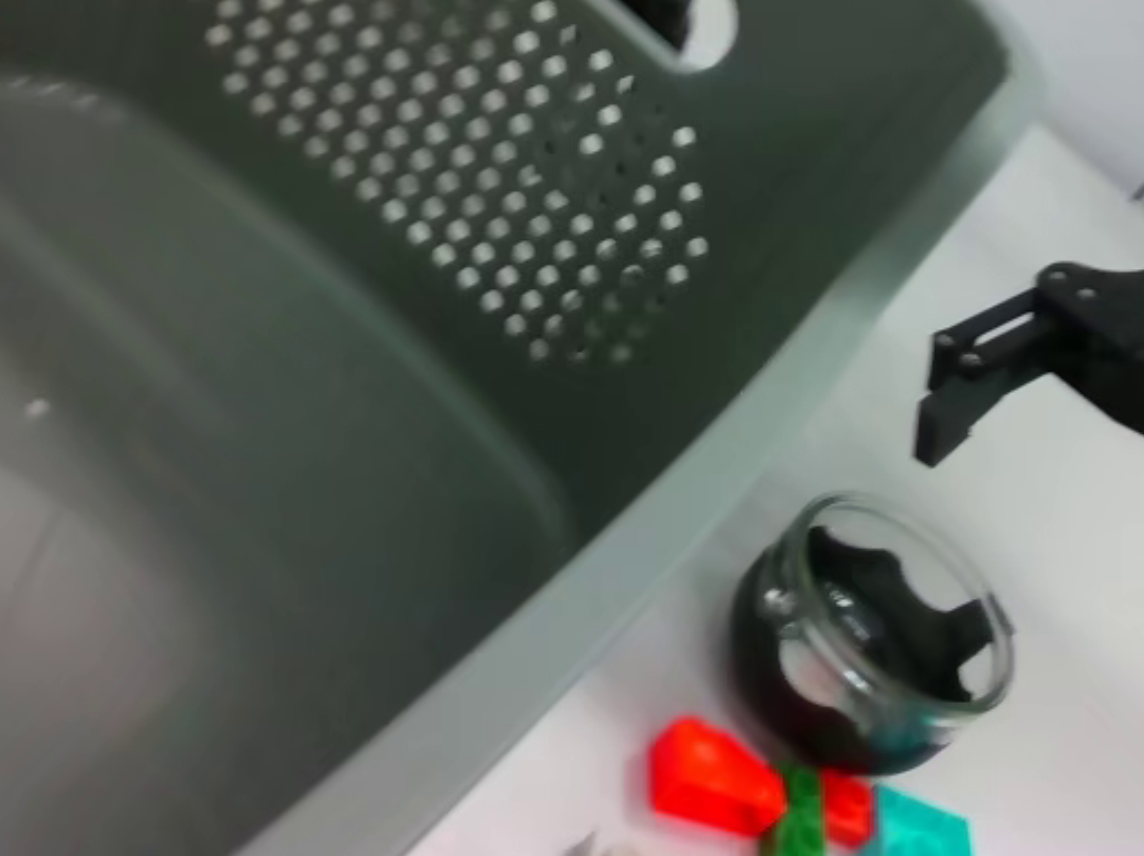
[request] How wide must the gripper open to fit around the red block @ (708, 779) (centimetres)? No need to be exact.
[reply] 2 centimetres.
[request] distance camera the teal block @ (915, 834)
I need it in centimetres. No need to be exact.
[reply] 38 centimetres.
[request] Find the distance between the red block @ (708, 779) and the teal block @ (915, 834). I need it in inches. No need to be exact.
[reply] 3 inches.
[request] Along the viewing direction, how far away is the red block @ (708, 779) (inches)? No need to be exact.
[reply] 14 inches.
